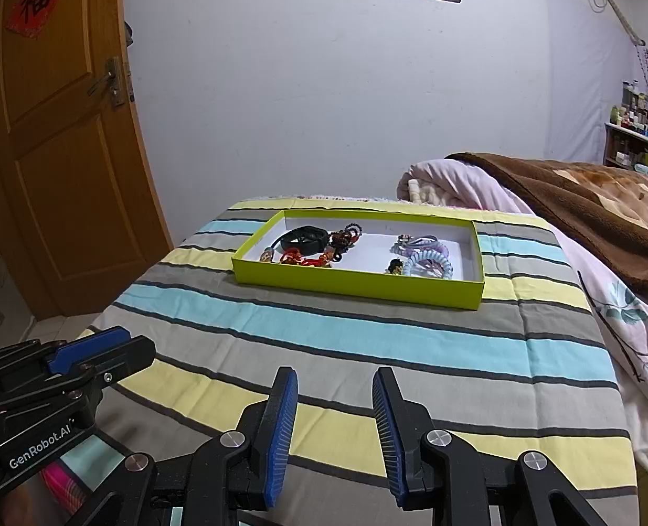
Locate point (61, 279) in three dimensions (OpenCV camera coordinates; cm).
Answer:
(-121.7, 3.8, 113.0)

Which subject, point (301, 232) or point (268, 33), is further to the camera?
point (268, 33)

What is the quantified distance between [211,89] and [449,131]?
1.101 metres

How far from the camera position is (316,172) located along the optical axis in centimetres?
142.0

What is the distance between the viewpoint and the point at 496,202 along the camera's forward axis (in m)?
0.592

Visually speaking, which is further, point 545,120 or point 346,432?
point 545,120

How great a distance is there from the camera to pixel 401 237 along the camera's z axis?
394mm

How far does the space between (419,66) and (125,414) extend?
61.36 inches

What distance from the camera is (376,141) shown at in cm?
138.7

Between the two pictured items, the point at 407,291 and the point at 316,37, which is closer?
the point at 407,291

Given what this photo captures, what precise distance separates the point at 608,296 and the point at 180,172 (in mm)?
1505

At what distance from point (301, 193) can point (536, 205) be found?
1051mm

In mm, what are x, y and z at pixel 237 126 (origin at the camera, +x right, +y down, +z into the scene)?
(-367, -590, 1258)

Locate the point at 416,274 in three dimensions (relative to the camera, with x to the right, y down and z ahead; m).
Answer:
(0.105, 0.011, 0.356)

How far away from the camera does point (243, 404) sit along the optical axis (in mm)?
231

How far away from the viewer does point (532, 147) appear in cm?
148.7

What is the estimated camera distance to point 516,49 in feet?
3.901

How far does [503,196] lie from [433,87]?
0.979 m

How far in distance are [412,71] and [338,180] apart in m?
0.626

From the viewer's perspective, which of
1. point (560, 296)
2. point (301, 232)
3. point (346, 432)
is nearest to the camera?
point (346, 432)

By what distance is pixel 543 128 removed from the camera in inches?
56.43

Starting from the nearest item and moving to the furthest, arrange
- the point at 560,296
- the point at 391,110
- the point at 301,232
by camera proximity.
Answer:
the point at 560,296, the point at 301,232, the point at 391,110

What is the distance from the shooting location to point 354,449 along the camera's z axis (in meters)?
0.190
